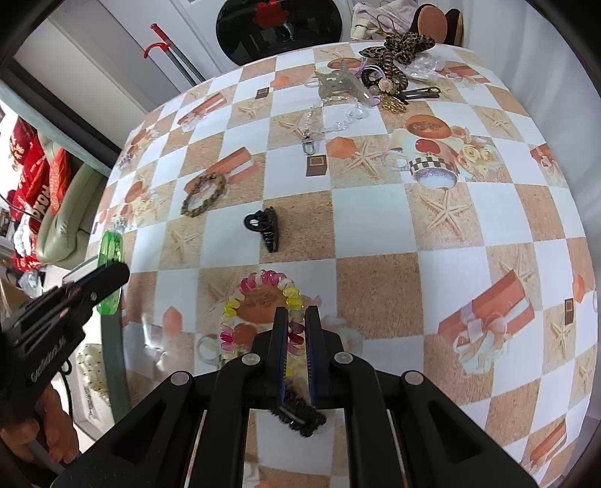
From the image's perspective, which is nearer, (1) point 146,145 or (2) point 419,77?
(2) point 419,77

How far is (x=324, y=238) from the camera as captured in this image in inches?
7.41

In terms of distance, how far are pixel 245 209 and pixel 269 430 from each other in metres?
0.205

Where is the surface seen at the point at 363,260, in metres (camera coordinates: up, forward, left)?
(-0.003, 0.174, -0.053)

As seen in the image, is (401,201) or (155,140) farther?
(155,140)

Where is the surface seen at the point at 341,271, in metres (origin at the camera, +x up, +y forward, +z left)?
(-0.012, 0.177, -0.037)

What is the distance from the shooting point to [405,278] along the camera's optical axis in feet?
0.526

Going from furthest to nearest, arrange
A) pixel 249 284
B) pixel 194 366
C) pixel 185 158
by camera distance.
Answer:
pixel 185 158 → pixel 194 366 → pixel 249 284

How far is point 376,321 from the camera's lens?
0.158m

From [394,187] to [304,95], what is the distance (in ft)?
0.593

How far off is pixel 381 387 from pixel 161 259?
25.7 centimetres

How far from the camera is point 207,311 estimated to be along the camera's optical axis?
20.0 centimetres

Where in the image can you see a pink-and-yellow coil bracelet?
(262, 311)

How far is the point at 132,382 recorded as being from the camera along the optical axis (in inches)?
8.09

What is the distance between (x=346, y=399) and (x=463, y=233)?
16.8 centimetres

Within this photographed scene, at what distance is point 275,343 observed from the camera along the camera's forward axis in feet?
0.279

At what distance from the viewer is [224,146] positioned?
10.27 inches

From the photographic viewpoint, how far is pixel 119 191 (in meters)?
0.327
